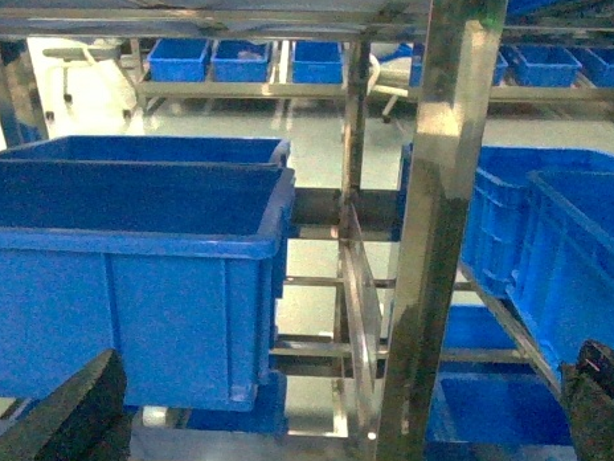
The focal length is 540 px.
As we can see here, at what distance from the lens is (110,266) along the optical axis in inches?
17.35

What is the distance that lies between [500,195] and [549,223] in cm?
14.3

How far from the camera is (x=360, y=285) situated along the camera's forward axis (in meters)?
0.782

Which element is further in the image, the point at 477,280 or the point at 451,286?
the point at 477,280

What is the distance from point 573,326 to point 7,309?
526 millimetres

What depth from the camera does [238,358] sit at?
470 millimetres

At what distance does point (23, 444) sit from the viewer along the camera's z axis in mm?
74

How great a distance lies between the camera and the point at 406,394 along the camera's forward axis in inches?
15.42

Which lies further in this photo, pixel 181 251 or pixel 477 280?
pixel 477 280

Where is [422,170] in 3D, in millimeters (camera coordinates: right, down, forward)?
(66, -35, 311)

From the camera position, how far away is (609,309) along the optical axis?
1.481 ft

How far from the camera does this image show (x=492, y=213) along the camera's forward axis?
2.447 ft

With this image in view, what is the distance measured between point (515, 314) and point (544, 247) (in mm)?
169

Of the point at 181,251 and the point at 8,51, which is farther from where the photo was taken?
the point at 8,51

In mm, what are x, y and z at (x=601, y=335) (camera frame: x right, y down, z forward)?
(256, 92, 464)

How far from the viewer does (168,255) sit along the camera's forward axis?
0.425 meters

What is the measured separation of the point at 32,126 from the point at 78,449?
1136 millimetres

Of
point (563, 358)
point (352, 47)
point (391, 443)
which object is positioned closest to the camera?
point (391, 443)

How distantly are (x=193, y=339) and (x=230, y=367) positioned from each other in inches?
1.66

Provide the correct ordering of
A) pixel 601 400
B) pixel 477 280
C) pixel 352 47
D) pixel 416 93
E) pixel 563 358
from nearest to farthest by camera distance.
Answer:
pixel 601 400 → pixel 416 93 → pixel 563 358 → pixel 477 280 → pixel 352 47

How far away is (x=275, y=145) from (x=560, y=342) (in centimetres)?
65.8

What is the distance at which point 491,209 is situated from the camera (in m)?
0.753

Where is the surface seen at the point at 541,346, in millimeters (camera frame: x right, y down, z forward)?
(254, 126, 577)
